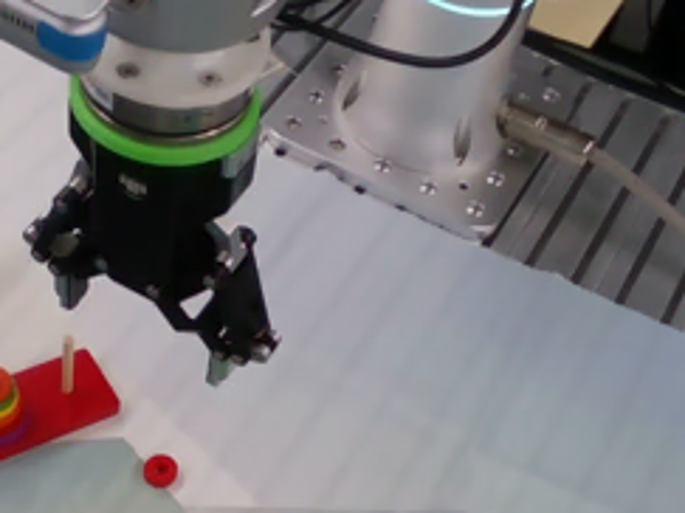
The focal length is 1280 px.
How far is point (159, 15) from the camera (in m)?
0.503
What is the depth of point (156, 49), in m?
0.517
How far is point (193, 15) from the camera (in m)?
0.503
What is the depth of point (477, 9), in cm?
101.5
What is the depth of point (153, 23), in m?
0.507
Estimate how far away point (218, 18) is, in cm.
50.7
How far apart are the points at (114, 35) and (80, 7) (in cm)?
1.9
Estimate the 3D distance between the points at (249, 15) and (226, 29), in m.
0.011
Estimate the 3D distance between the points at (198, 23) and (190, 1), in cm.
1.2
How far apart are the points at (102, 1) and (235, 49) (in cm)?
5.7
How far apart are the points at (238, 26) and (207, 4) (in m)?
0.021
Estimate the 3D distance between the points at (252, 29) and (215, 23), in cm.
2.0
